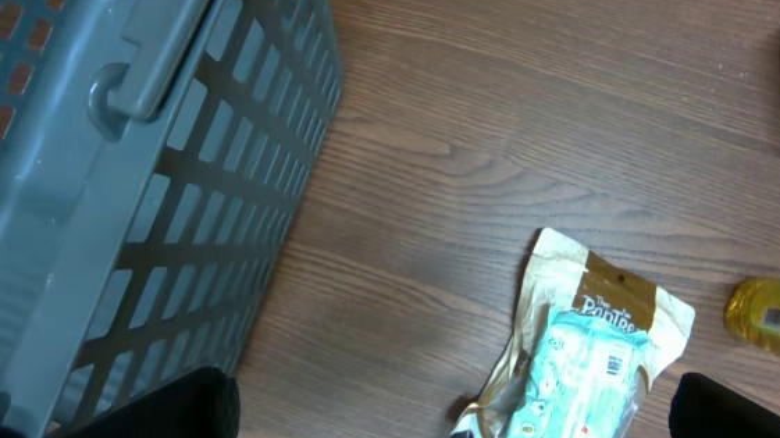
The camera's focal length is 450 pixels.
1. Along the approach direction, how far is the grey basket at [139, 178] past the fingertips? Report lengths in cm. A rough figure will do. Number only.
6
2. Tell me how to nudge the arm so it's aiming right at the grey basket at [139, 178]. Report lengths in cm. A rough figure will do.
left by 10, then up by 3
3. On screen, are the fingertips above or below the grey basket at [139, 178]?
below
